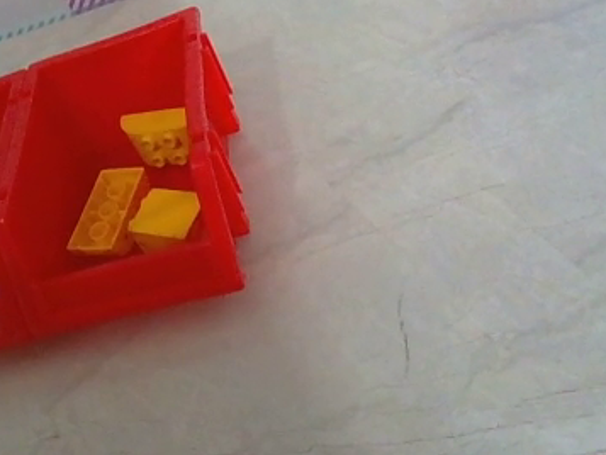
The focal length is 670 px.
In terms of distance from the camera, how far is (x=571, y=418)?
0.923 ft

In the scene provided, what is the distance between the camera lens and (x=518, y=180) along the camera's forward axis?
363mm

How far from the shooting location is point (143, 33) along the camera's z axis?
15.93 inches

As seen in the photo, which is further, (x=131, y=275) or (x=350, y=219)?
(x=350, y=219)

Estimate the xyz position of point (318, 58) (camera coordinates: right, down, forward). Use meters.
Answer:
(0.010, -0.118, 0.473)

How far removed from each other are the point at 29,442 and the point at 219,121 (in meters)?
0.216

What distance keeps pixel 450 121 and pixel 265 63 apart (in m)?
0.152

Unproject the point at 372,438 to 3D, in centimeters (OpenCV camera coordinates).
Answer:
(3.0, 9.3, 29.5)

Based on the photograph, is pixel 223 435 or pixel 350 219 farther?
pixel 350 219

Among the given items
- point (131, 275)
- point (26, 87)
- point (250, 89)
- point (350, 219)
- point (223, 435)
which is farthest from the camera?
point (250, 89)

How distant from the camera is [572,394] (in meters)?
0.287

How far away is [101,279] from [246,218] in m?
0.092

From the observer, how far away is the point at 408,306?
333mm

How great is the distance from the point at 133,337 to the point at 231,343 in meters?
0.060

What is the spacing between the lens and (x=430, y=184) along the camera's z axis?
0.377m

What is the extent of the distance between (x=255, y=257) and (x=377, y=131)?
10.9 centimetres

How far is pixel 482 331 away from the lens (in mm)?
315

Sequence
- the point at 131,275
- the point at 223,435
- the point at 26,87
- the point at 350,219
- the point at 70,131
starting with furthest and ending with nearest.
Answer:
1. the point at 70,131
2. the point at 26,87
3. the point at 350,219
4. the point at 131,275
5. the point at 223,435

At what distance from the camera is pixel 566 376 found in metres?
0.293

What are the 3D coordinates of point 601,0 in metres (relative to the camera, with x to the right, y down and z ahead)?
(0.181, -0.138, 0.432)

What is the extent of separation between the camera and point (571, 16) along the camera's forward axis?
17.01 inches

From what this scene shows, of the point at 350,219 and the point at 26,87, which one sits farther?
the point at 26,87

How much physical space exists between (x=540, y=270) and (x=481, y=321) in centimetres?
3.8
